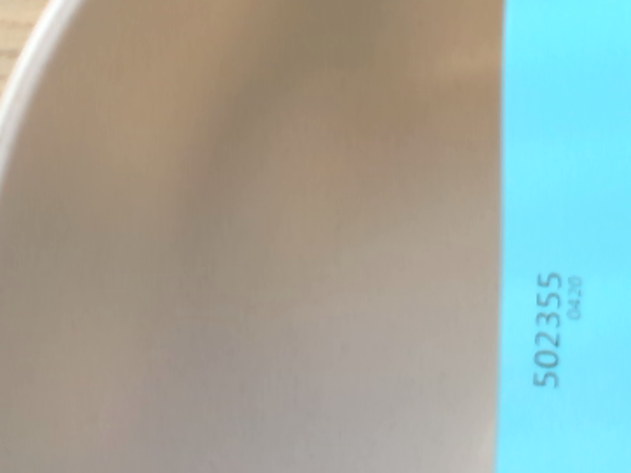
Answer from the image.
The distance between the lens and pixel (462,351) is 23.4 centimeters.
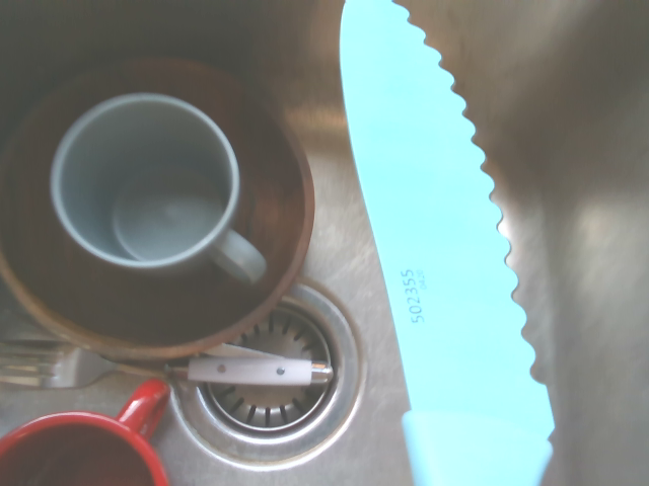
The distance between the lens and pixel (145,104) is 32.4 centimeters.
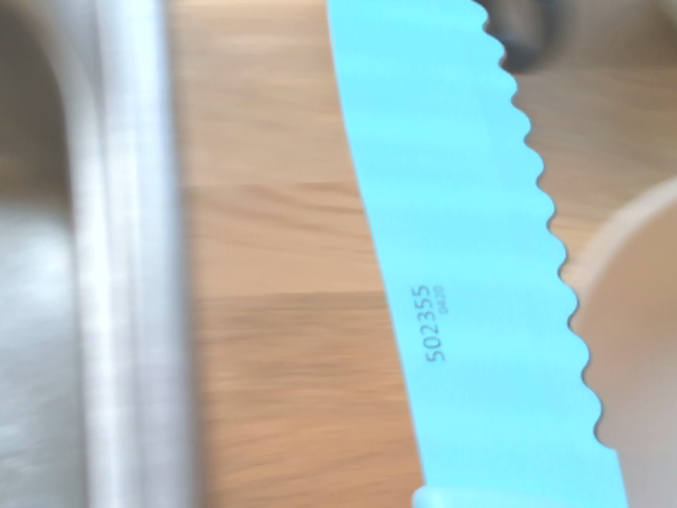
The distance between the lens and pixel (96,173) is 37.9 centimeters.
